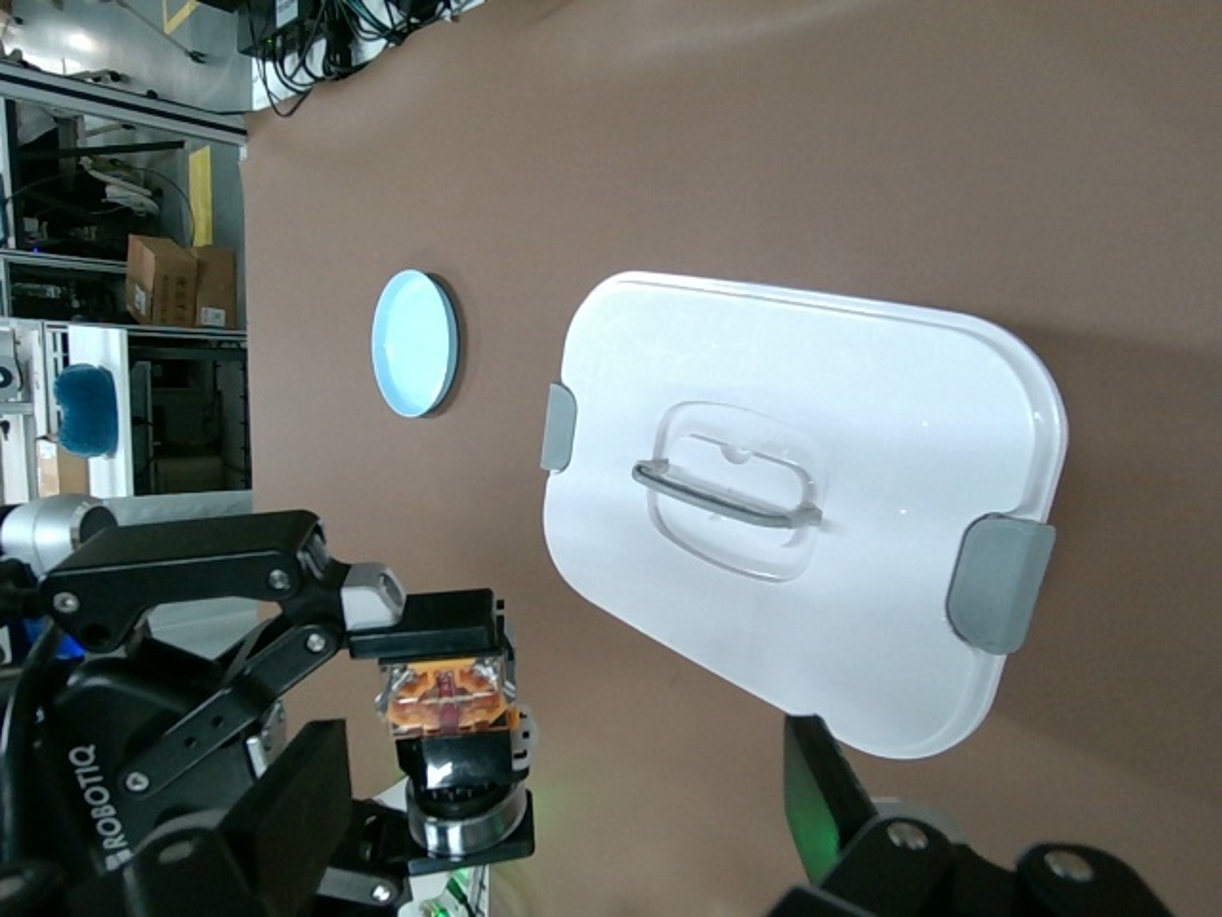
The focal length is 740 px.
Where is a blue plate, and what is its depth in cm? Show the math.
Position in the image: (413, 319)
Edge pixels: (416, 272), (416, 415)
Apparent size = 415 - 272 = 143 px
Real size ≈ 18.1 cm
Distance from the camera = focal length · real size / apparent size = 740 · 18.1 / 143 = 93.7 cm
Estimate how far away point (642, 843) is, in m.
0.740
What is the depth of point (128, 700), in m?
0.267
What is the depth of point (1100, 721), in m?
0.453
